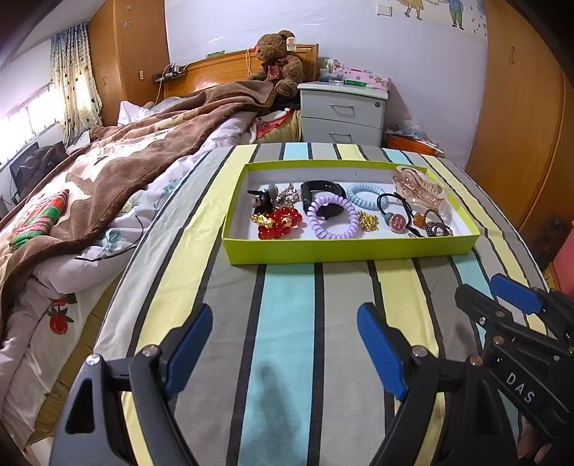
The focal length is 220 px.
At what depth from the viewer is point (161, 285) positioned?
191mm

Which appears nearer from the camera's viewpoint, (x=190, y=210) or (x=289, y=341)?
(x=289, y=341)

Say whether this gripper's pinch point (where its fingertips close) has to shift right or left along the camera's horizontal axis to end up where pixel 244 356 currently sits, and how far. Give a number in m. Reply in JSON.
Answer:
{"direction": "left", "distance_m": 0.029}

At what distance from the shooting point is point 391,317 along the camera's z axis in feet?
0.530

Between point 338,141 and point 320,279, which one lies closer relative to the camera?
point 320,279

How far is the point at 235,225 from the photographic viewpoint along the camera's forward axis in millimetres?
228

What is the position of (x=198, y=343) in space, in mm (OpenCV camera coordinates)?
(-40, 46, 91)

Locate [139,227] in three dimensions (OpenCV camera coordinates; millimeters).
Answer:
(-307, -41, 397)

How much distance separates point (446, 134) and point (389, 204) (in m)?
1.309

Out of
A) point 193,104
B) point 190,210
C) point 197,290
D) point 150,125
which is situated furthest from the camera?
point 193,104

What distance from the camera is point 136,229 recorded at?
0.390 meters

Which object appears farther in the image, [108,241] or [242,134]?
[242,134]

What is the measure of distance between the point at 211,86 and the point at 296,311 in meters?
1.859

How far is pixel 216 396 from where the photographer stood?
0.124 m

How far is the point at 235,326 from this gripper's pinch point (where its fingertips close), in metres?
0.059

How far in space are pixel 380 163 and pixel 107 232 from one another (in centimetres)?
52.6

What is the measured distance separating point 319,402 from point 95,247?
1.522 feet

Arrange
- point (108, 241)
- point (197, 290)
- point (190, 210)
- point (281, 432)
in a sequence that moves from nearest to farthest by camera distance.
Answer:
point (281, 432) < point (197, 290) < point (190, 210) < point (108, 241)

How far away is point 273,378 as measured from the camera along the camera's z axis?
135 mm

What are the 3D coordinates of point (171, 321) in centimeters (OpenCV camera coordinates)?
(-9.7, 6.5, 16.6)

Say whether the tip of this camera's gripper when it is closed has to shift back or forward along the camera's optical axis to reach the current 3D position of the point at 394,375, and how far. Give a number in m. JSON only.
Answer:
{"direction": "back", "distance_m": 0.066}

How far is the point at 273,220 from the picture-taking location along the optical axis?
218 millimetres

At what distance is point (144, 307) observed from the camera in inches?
6.78

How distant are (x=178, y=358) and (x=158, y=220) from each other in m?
0.248

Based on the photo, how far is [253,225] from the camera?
0.802ft

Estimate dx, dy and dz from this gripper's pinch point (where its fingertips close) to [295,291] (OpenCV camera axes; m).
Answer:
(0.010, 0.004, 0.056)

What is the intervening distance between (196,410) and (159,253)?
0.558 feet
